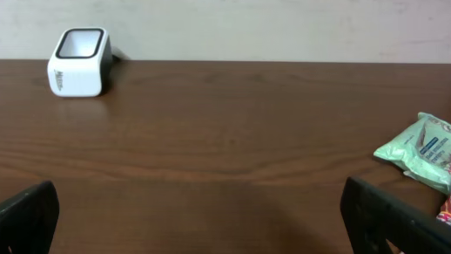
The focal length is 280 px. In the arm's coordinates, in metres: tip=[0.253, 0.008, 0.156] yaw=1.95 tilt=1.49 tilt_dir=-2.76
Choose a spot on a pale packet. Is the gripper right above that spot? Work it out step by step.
Pale packet: pixel (429, 150)
Spot straight below the gripper: below the picture
Offset right in the picture ≈ 0.270 m
Offset up in the picture ≈ 0.198 m
Picture right, in the arm's axes = (cos(yaw), sin(yaw)) = (cos(1.95), sin(1.95)) = (-0.370, 0.929)
Picture up, in the arm's axes = (-sin(yaw), cos(yaw)) = (-0.929, -0.370)
Move = offset right * picture right + offset up * picture up = 0.270 * (-0.370, 0.929) + 0.198 * (-0.929, -0.370) = (-0.284, 0.178) m
Goal = tip + move = (0.253, 0.008) + (-0.284, 0.178) = (-0.031, 0.186) m
Distance to move = sqrt((-0.284)^2 + 0.178^2) = 0.335 m
Lined up (within 0.02 m)? 0.335 >= 0.02, so no
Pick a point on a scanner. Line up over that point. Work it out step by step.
Scanner: pixel (79, 64)
Spot straight below the gripper: below the picture
Offset right in the picture ≈ -0.193 m
Offset up in the picture ≈ 0.360 m
Picture right, in the arm's axes = (cos(yaw), sin(yaw)) = (cos(1.95), sin(1.95)) = (-0.370, 0.929)
Picture up, in the arm's axes = (-sin(yaw), cos(yaw)) = (-0.929, -0.370)
Move = offset right * picture right + offset up * picture up = -0.193 * (-0.370, 0.929) + 0.360 * (-0.929, -0.370) = (-0.263, -0.312) m
Goal = tip + move = (0.253, 0.008) + (-0.263, -0.312) = (-0.010, -0.304) m
Distance to move = sqrt((-0.263)^2 + (-0.312)^2) = 0.408 m
Lined up before the move (within 0.02 m)? 0.408 >= 0.02, so no
